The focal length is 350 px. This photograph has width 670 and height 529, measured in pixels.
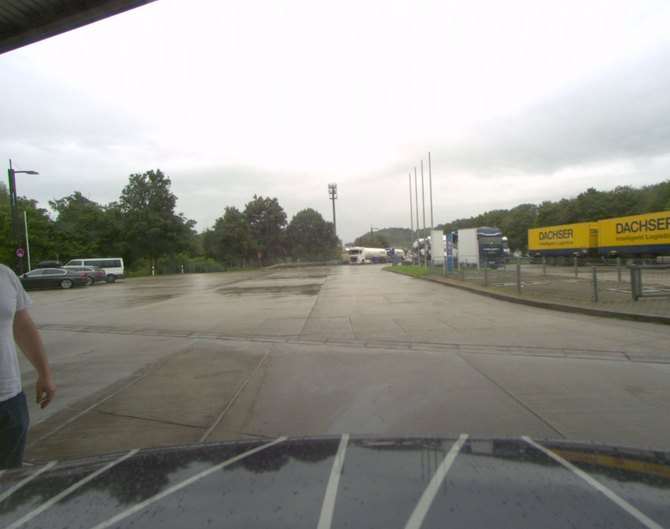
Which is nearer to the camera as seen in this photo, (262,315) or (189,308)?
(262,315)

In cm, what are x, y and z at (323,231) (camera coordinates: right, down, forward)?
(-201, -609, 6444)

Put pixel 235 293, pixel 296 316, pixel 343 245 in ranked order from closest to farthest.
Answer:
pixel 296 316 < pixel 235 293 < pixel 343 245

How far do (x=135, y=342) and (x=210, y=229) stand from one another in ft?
177

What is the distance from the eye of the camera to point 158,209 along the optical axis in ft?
143

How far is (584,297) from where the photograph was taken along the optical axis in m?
10.2

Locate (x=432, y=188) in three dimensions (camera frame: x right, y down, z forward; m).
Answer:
(8.07, -6.30, 28.66)

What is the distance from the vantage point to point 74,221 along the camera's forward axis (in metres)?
40.2

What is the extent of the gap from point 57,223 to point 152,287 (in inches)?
1005

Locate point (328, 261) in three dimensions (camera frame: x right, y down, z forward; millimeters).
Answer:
(-1069, -478, 66069)

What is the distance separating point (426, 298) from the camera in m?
13.0

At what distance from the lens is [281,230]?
204 ft

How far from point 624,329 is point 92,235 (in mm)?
46645

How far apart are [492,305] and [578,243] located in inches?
1037

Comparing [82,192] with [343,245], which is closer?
[343,245]

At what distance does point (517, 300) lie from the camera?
10598 mm

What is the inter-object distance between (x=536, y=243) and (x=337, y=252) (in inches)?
1514

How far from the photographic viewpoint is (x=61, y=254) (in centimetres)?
3787

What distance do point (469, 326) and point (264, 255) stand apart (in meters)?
61.0

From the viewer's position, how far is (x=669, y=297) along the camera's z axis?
9742 millimetres

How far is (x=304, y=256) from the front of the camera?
67060mm

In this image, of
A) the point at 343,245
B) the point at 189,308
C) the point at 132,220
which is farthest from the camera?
the point at 343,245
